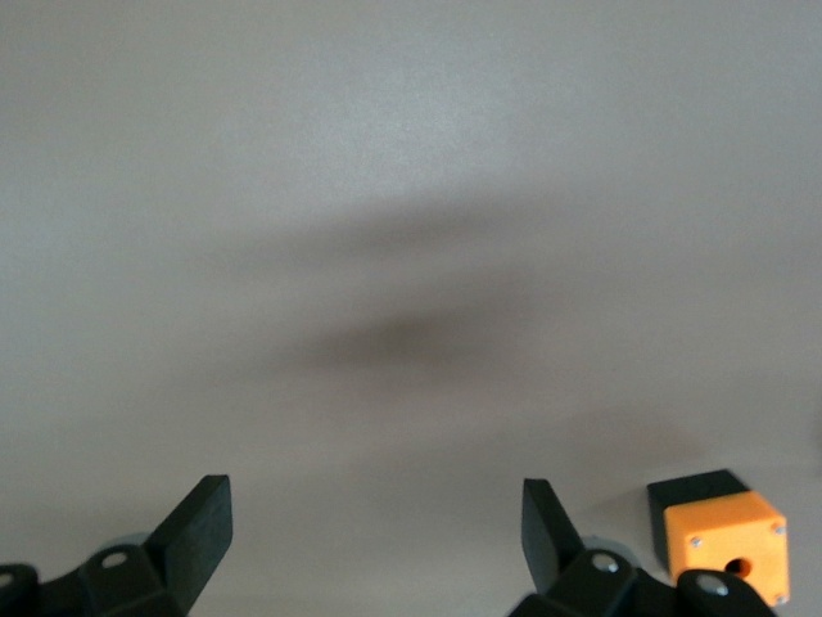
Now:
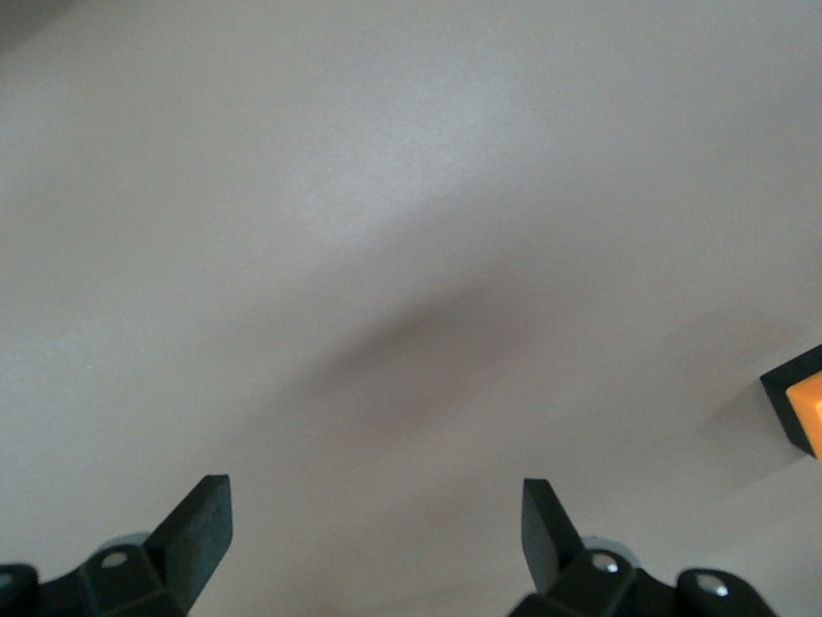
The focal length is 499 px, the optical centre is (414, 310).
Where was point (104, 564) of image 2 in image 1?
on the gripper
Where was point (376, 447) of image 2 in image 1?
[237, 440]
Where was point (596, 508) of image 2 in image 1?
[447, 564]
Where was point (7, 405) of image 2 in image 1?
out of view
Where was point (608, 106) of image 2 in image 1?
[589, 162]
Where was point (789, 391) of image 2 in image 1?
[668, 511]
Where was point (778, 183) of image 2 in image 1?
[730, 301]
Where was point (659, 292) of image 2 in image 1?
[578, 372]
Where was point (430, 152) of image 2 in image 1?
[386, 147]
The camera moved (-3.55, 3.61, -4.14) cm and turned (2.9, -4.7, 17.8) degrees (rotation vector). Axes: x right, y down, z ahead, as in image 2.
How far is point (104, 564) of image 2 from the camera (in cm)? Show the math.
Same point in image 1: it moves with the camera, so can't triangulate
Depth: about 10.4 cm
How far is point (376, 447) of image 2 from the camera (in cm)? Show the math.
Same point in image 1: (237, 440)
Lens distortion: small
With the camera's turn undone = (237, 440) rotated by (-2.9, 4.7, -17.8) degrees = (330, 506)
Parallax in y = 506 - 447 = 59 px
Pixels from centre = 506 - 310 = 196 px
Depth = (focal length * move down - pixels from centre * move ahead) / parallax = (499 * 3.61 - 196 * (-4.14)) / 59 = (1801.39 - (-811.44)) / 59 = 2612.83 / 59 = 44.3 cm
